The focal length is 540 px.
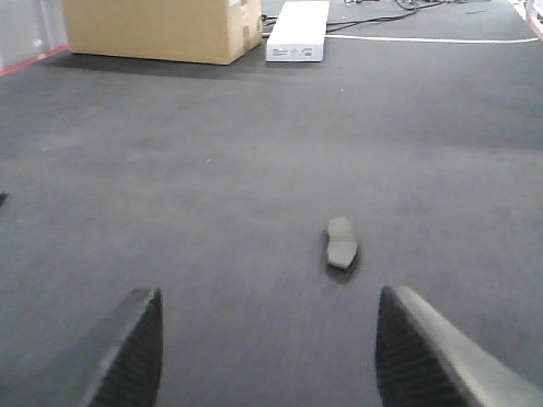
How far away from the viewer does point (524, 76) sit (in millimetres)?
1193

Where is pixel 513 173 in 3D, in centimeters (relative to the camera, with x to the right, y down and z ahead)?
(34.9, -4.4, 78.5)

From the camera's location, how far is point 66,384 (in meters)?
0.078

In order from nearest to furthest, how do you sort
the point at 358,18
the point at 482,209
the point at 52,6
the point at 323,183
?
1. the point at 482,209
2. the point at 323,183
3. the point at 52,6
4. the point at 358,18

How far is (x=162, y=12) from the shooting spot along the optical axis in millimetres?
1307

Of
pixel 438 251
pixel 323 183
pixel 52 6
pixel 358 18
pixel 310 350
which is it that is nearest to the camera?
pixel 310 350

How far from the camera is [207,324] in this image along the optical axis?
0.525 m

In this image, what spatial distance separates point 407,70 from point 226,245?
0.805m

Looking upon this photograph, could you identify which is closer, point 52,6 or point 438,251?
point 438,251

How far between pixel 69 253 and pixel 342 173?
390mm

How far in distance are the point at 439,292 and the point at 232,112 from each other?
0.605 meters

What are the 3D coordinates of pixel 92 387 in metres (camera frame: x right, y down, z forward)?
(-0.025, 0.026, 0.078)

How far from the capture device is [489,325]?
1.686ft

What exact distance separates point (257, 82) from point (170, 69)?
248 mm

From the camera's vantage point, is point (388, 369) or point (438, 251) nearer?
point (388, 369)

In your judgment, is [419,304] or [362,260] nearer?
[419,304]

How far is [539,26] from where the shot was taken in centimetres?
162.9

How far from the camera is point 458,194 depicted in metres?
0.733

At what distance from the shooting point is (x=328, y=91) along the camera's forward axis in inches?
44.60

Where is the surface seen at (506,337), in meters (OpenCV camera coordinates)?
(0.213, 0.122, 0.500)

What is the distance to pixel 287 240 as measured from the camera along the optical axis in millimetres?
644

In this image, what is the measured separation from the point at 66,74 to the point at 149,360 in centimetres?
131.1

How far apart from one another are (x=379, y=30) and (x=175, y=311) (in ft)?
4.412
